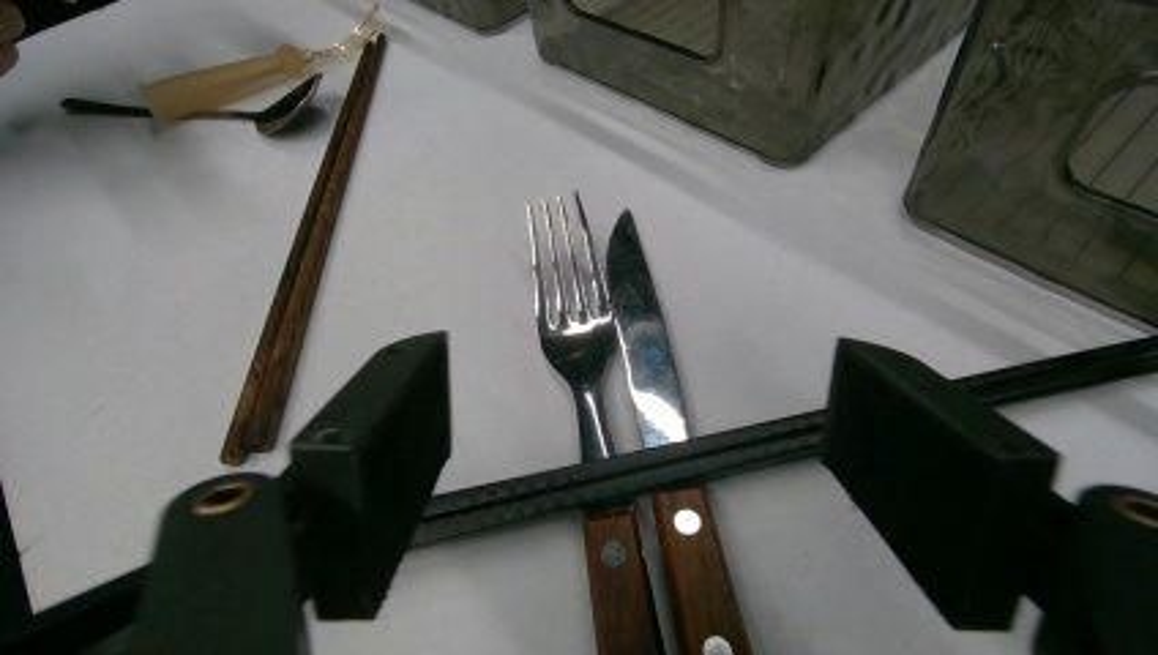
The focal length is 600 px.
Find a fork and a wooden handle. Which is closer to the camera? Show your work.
Fork: pixel (572, 307), depth ≈ 19.0 cm
Wooden handle: pixel (705, 604), depth ≈ 12.5 cm
Comparison: 12.5 < 19.0
Closer to the camera: wooden handle
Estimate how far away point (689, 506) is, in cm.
14.0
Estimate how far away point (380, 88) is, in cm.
29.9
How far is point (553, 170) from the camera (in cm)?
23.7
